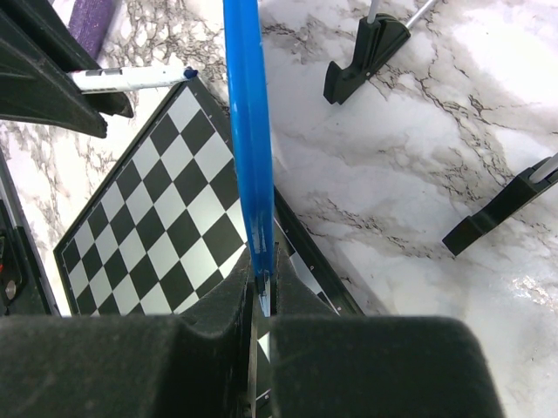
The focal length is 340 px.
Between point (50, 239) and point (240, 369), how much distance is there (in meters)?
0.564

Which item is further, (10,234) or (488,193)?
(10,234)

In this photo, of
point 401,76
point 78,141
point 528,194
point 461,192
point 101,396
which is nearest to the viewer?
point 101,396

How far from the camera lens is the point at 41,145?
0.562 meters

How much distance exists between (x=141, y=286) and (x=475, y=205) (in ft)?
1.034

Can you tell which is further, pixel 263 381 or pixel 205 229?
pixel 205 229

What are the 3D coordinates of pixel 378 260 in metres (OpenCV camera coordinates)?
(0.072, 0.037, 0.252)

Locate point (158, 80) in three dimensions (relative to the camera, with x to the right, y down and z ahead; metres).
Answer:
(-0.049, -0.052, 0.136)

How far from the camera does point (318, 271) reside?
0.834 feet

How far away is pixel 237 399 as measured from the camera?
0.223ft

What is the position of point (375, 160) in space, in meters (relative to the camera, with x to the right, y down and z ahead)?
(0.072, -0.038, 0.262)

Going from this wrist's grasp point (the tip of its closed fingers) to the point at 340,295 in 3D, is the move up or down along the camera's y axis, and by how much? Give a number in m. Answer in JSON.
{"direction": "down", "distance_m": 0.041}

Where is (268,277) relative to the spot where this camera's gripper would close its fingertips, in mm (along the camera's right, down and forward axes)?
(2, 1, -41)

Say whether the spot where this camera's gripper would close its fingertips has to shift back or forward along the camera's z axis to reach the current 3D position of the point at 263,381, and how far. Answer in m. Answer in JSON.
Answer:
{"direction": "back", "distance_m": 0.093}

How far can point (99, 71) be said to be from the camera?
0.487 feet

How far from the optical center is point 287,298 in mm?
89

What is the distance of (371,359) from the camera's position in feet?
0.101

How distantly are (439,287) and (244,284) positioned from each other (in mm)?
177

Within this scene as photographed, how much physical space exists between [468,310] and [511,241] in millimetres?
51

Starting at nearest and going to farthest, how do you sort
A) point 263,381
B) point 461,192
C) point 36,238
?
point 263,381 → point 461,192 → point 36,238

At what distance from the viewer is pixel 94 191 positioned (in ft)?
1.514

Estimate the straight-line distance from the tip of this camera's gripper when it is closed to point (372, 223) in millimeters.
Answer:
132

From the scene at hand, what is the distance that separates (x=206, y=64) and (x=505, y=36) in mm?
277

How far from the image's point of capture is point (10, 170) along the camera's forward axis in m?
0.615

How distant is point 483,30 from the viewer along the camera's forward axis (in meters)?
0.232

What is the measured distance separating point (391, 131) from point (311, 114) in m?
0.073

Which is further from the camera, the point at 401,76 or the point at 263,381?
the point at 401,76
